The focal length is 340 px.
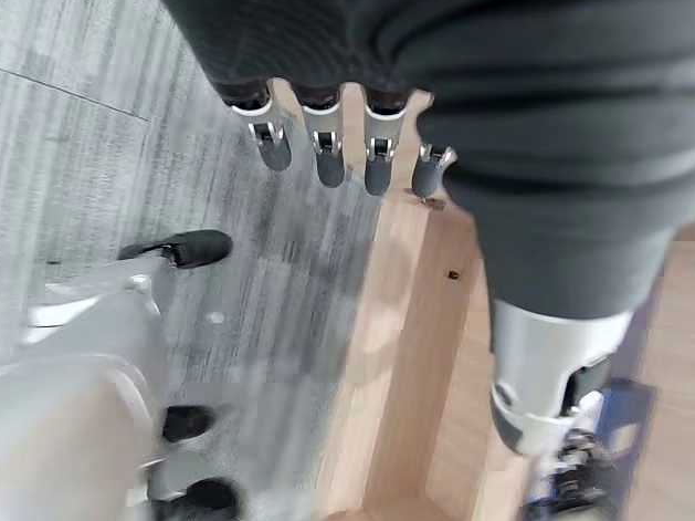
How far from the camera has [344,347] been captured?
32.72 inches

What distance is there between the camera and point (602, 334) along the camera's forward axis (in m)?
0.070

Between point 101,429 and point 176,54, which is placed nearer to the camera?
point 101,429

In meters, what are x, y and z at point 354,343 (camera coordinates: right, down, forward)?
(0.016, 0.198, 0.819)

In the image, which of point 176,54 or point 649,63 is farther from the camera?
point 176,54

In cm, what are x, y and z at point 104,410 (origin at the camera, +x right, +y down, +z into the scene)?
(-12.9, 8.0, 18.3)

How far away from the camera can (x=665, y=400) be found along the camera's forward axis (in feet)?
1.884

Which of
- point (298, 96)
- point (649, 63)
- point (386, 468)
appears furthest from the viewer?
point (386, 468)

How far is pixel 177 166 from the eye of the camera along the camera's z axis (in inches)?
23.79

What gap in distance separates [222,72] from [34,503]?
0.173 meters

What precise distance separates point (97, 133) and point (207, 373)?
0.443 metres

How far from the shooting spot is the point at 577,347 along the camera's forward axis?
0.236ft

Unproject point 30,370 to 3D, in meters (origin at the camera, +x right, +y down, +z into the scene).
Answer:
(-0.168, 0.058, 0.184)

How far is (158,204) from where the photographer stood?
1.956 feet

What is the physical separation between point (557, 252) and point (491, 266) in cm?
1.6

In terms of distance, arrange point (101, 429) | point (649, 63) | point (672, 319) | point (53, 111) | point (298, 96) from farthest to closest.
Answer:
point (672, 319), point (53, 111), point (101, 429), point (298, 96), point (649, 63)

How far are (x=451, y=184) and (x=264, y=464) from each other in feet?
2.808

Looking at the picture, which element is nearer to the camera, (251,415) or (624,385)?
(624,385)

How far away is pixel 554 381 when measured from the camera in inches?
3.10

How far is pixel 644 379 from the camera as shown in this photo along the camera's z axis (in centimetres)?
60.6

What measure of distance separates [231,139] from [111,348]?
502mm

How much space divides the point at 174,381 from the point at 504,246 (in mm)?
708

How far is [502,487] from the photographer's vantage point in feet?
1.610
